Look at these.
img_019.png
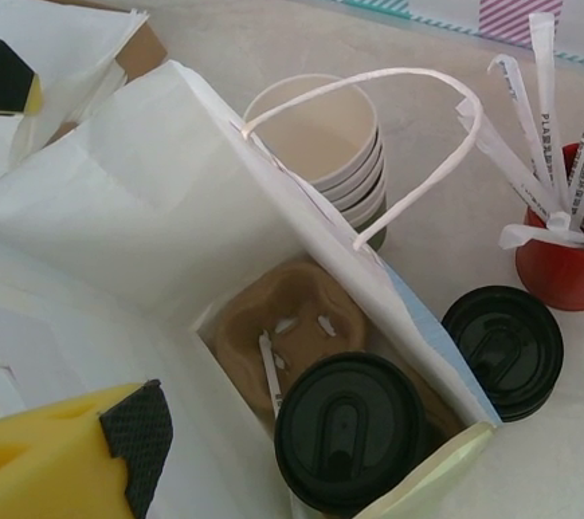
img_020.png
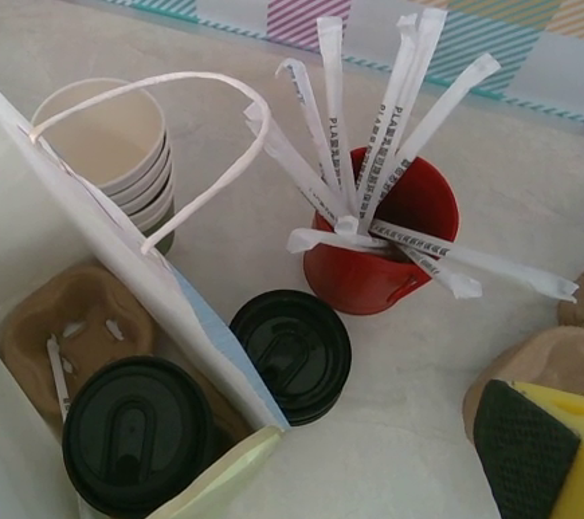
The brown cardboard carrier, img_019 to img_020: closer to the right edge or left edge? Left edge
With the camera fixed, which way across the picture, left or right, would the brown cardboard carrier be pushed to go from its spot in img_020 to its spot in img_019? Right
